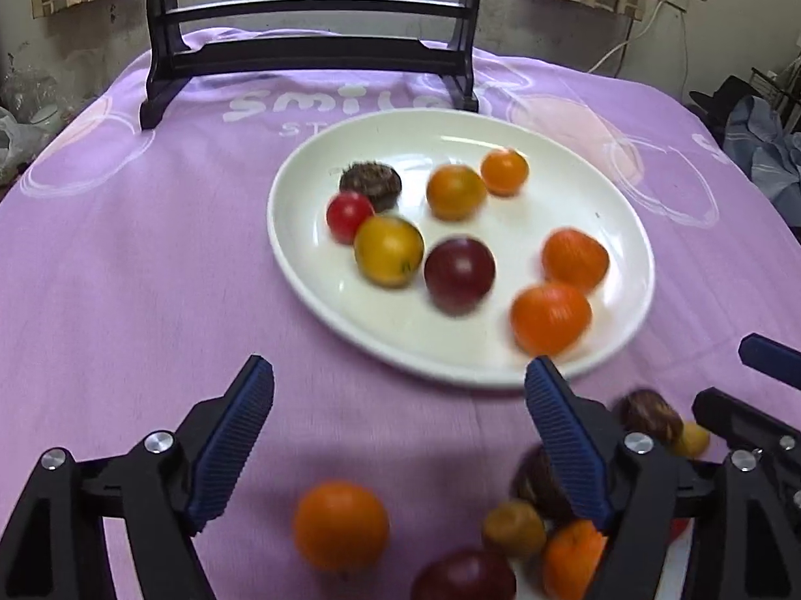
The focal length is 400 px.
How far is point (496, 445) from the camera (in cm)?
17.4
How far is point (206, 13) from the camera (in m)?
0.33
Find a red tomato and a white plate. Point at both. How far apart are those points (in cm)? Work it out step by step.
Red tomato: pixel (347, 211), depth ~ 23.4 cm
White plate: pixel (398, 326), depth ~ 21.0 cm
Gap across the image ~ 7.0 cm
Depth gap = 23.4 - 21.0 = 2.4 cm
Straight-line distance = sqrt(gap across the image**2 + depth gap**2) = sqrt(7.0**2 + 2.4**2) = 7.4 cm
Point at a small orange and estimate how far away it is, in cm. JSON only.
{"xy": [340, 526], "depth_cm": 11.9}
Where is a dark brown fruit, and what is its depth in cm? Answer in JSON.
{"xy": [460, 593], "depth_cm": 10.2}
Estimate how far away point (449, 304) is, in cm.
20.7
